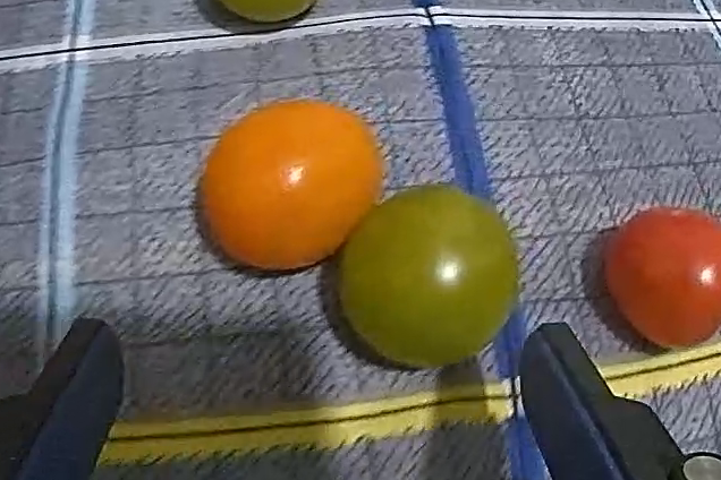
**Question:** A person facing toward the camera: which side of the red tomato at pixel x=671, y=260 is the green fruit at pixel x=432, y=260 on for them, right or left?
**Answer:** right

**Question:** Tap the red tomato at pixel x=671, y=260 on its right side, camera view. Does the red tomato at pixel x=671, y=260 end up closer or farther, relative to the green fruit at pixel x=432, y=260?
**Answer:** closer

